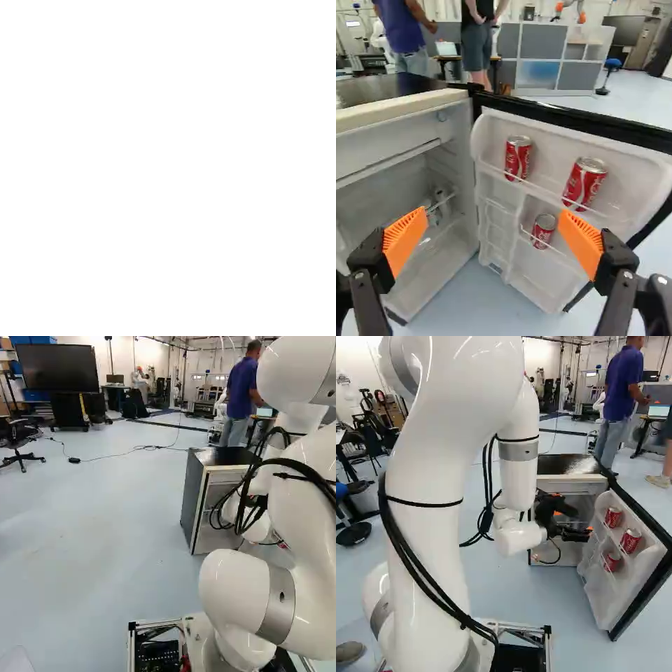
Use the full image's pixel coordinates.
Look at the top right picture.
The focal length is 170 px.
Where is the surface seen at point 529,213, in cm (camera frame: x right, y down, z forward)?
(7.2, 13.1, 48.6)

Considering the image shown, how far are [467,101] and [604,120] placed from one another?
1.047ft

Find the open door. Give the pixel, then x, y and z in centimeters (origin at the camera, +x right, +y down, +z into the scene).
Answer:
(600, 122), at (17.0, -8.0, 31.2)

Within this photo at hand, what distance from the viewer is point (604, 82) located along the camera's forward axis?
4.109 metres

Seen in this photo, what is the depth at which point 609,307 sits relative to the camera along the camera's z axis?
86mm

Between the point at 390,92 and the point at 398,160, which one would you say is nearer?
the point at 390,92

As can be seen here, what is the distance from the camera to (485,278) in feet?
2.526

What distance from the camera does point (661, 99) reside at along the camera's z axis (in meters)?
3.821

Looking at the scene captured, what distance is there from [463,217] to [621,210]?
65.4 cm

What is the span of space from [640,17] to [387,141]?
9.431 m

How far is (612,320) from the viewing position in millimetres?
80

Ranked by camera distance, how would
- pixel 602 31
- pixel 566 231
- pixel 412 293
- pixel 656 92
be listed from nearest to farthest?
1. pixel 566 231
2. pixel 412 293
3. pixel 602 31
4. pixel 656 92

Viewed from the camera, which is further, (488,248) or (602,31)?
(602,31)

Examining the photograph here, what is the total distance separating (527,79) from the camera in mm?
3502

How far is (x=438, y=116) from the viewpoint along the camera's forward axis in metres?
0.489

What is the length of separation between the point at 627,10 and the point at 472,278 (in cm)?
981.5

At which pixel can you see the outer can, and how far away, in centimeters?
[586, 183], 31.0 centimeters

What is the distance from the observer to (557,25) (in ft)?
9.984

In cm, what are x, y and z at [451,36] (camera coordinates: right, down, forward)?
(-87.4, -216.6, 277.2)
